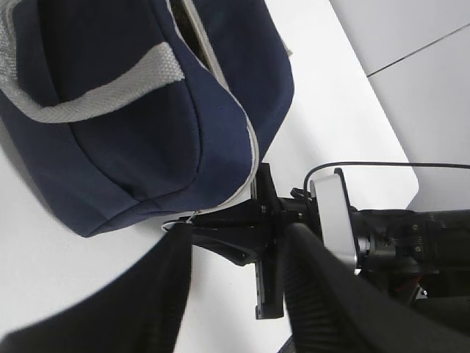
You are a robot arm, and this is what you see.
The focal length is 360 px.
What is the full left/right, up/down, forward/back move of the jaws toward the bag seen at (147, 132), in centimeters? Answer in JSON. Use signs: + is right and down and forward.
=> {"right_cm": -5.2, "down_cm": -1.6, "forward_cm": 9.5}
